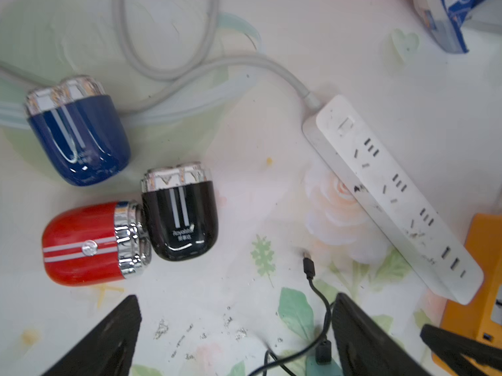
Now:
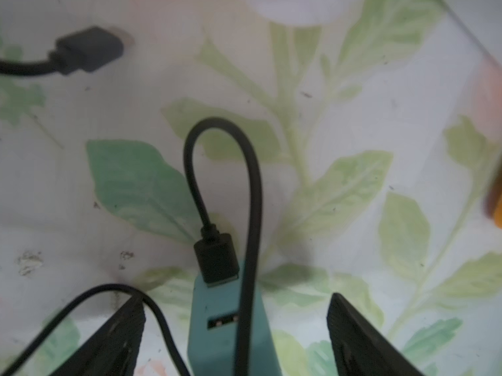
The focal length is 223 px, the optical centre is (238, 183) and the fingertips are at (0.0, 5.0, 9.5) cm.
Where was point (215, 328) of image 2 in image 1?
out of view
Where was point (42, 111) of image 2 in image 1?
[272, 273]
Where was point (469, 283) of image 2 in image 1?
out of view
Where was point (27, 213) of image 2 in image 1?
[250, 311]
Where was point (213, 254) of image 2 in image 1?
[324, 350]
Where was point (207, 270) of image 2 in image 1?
[319, 357]
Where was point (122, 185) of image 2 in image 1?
[288, 307]
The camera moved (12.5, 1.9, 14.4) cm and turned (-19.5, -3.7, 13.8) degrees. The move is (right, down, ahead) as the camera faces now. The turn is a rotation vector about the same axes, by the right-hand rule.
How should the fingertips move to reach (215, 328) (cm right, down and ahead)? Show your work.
Match in image 1: out of view, so can't triangulate
Estimated depth ~ 7.8 cm
Right of the camera ~ -0.8 cm
Down from the camera ~ 4.8 cm
Offset = (right, down, depth) - fingertips = (-0.8, 4.8, 7.8) - (0.0, 5.0, 9.5) = (-0.8, -0.2, -1.7) cm
If I closed now, would that point be between the fingertips? yes
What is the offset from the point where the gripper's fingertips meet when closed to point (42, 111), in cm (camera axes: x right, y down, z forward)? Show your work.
Match in image 1: (272, 273)
Lens distortion: small
With the camera's turn undone = (272, 273) rotated by (19.5, 3.7, -13.8) degrees = (295, 182)
Parallax in x = 295 - 42 = 253 px
Pixels from centre = 295 - 238 = 57 px
Depth = (focal length * move right - pixels from centre * move ahead) / parallax = (223 * 12.5 - 57 * 14.4) / 253 = (2787.5 - 820.8) / 253 = 1966.7 / 253 = 7.8 cm
Right of the camera = (x - centre x) * depth / focal length = (42 - 238) * 7.8 / 223 = -6.9 cm
Down from the camera = (y - centre y) * depth / focal length = (111 - 183) * 7.8 / 223 = -2.5 cm
Offset = (right, down, depth) - fingertips = (-6.9, -2.5, 7.8) - (0.0, 5.0, 9.5) = (-6.9, -7.5, -1.7) cm
If I closed now, would that point be between the fingertips? no
